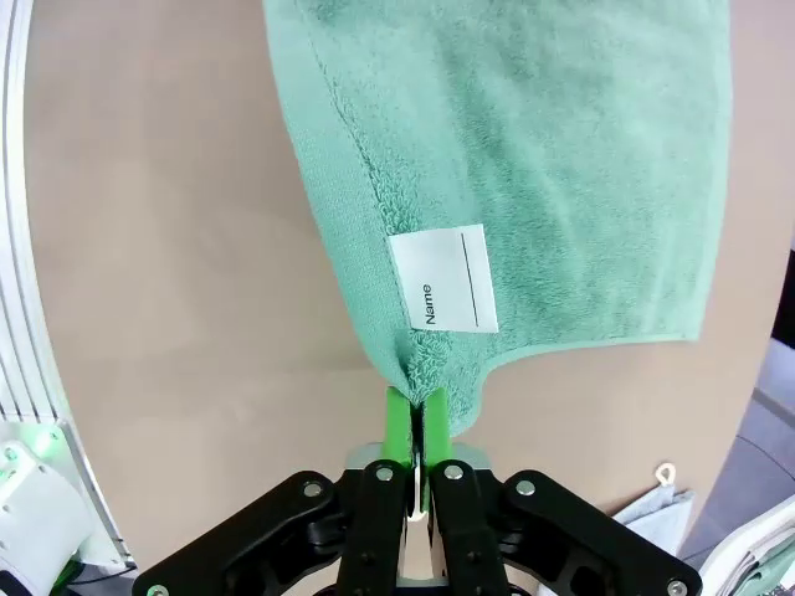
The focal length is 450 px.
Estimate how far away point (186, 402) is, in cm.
25.9
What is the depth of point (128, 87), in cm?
19.2
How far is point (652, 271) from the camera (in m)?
0.28
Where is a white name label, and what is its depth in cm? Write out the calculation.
Position in the image: (444, 279)
Edges: (401, 289), (490, 277)
Apparent size = √((490 - 401)² + (289 - 277)²) = 90 px
True size ≈ 2.9 cm
Depth = focal length × true size / apparent size = 450 × 2.9 / 90 = 14.5 cm
